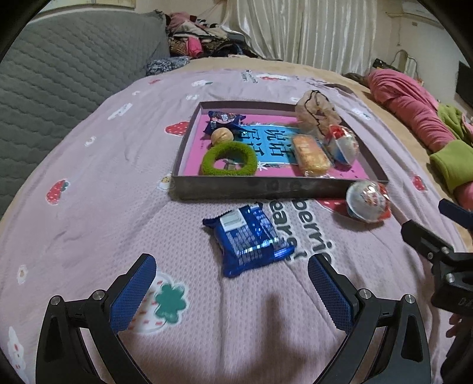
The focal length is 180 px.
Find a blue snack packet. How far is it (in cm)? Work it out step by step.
Pixel: (248, 240)
Endpoints: (238, 208), (260, 267)
Size in pixels = √((260 - 238)² + (267 - 208)²) = 63 px
Physical size ≈ 5.9 cm
Depth = focal length · physical size / size in pixels = 180 · 5.9 / 63 = 16.9 cm
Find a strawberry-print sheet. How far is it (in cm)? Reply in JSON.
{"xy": [97, 204], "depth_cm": 19.1}
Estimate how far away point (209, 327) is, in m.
0.119
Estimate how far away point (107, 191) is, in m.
0.206
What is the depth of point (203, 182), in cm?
19.9
